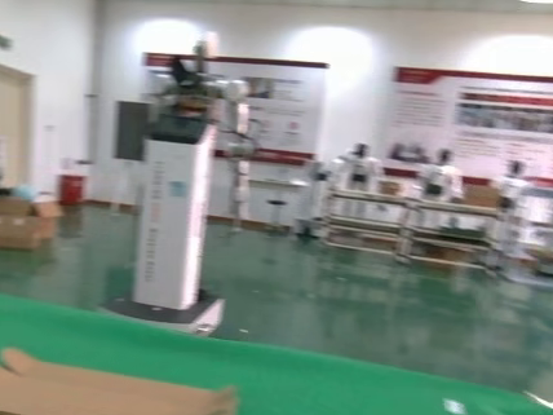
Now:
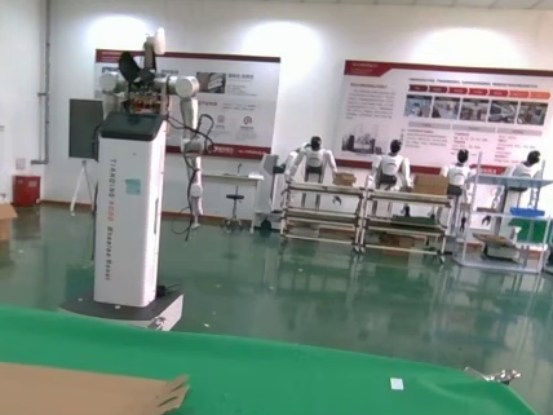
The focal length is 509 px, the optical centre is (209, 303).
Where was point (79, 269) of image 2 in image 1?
[120, 269]
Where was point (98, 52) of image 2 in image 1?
[147, 55]
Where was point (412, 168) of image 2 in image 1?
[462, 179]
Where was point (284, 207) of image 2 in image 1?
[326, 214]
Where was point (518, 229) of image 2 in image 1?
out of view
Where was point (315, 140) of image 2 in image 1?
[361, 147]
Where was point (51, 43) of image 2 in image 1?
[100, 46]
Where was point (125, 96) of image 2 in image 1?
[174, 99]
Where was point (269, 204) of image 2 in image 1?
[311, 211]
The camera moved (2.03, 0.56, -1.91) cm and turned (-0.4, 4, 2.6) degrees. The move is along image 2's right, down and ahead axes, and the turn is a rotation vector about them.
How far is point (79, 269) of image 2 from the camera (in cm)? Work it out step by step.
Match in image 1: (120, 269)
Lens distortion: small
With the camera's turn undone = (120, 269) rotated by (0.4, -4, -2.6) degrees = (81, 270)
Shift in x = 81 − 79 = 2 px, too small to triangulate
Estimated depth ≈ 443.2 cm
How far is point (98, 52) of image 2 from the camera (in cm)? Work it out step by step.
Match in image 1: (147, 55)
Lens distortion: small
With the camera's turn undone = (147, 55) rotated by (0.4, -4, -2.6) degrees = (99, 52)
Shift in x = 99 − 98 = 1 px, too small to triangulate
Estimated depth ≈ 657.9 cm
